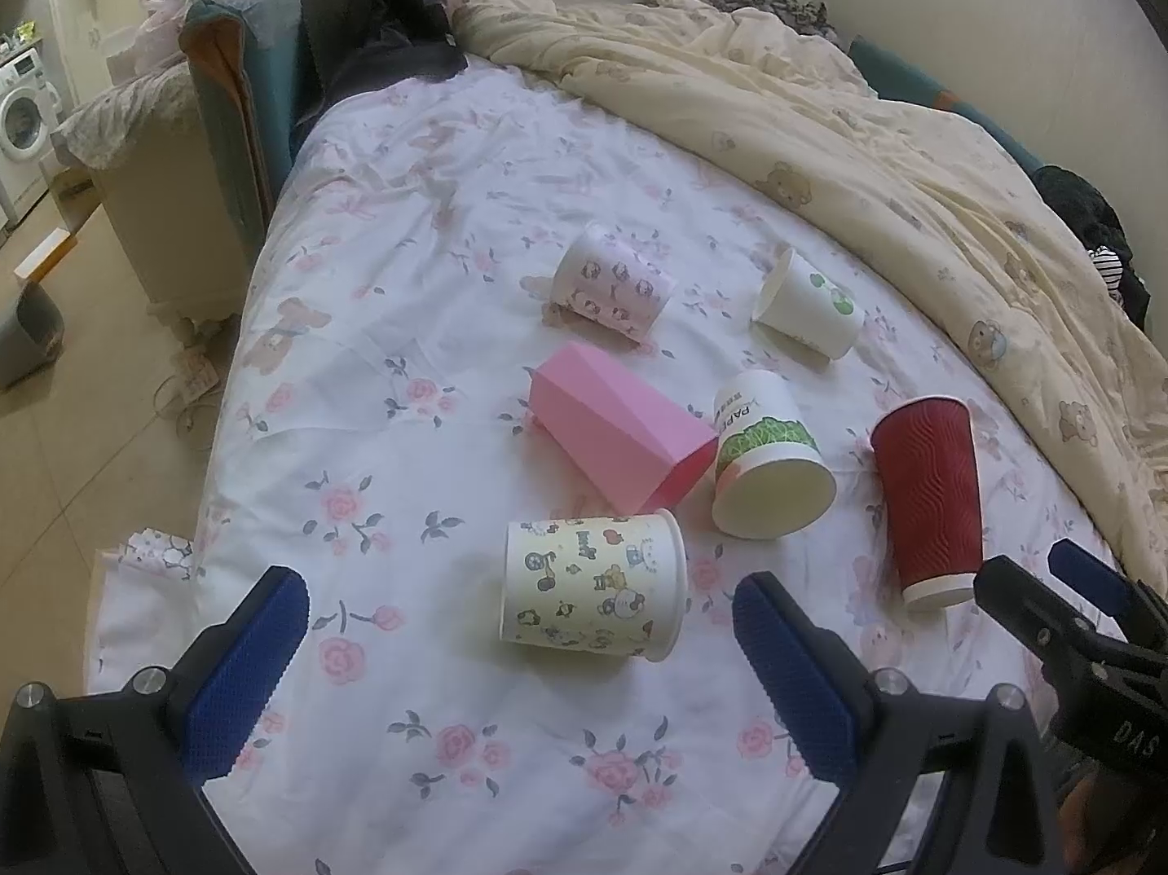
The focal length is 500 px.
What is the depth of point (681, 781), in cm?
18.5
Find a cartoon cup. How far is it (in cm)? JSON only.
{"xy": [599, 585], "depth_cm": 18.6}
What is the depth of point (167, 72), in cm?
43.7
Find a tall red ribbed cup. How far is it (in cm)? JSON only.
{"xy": [921, 441], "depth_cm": 24.9}
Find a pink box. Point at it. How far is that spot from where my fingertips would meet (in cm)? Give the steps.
Where the fingertips would meet: pixel (518, 561), depth ≈ 13.1 cm
Pink box: pixel (645, 453), depth ≈ 22.7 cm
Ahead = object depth - fingertip depth = 22.7 - 13.1 = 9.6 cm
Right of the fingertips ≈ 5.8 cm
Down from the fingertips ≈ -2.4 cm
Total distance = √(ahead² + right² + down²) = √(9.6² + 5.8² + (-2.4)²) = 11.5 cm
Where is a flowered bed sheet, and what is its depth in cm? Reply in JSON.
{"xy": [627, 810], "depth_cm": 17.4}
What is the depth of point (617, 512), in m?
0.241
